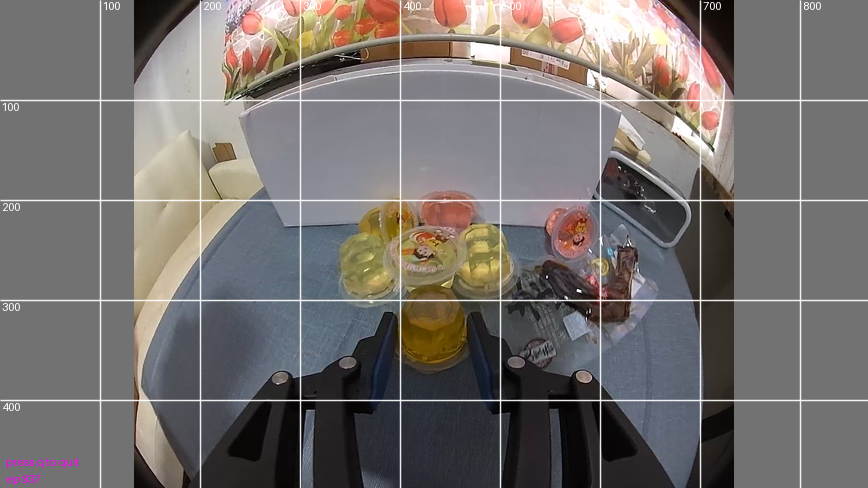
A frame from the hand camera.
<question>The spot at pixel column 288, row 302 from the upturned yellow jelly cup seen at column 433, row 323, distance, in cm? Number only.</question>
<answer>11.0</answer>
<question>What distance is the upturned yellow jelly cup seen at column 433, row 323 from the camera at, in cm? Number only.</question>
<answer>10.5</answer>
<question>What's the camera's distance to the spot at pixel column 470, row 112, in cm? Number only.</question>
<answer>11.6</answer>
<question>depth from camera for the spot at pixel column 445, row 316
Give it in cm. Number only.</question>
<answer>10.6</answer>
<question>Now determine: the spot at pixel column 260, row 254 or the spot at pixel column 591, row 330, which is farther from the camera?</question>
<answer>spot at pixel column 260, row 254</answer>
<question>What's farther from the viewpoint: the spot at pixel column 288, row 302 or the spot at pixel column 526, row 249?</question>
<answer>spot at pixel column 526, row 249</answer>
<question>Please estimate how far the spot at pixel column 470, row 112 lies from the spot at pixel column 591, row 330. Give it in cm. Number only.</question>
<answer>15.1</answer>
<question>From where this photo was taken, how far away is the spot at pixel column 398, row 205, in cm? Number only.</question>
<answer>15.9</answer>
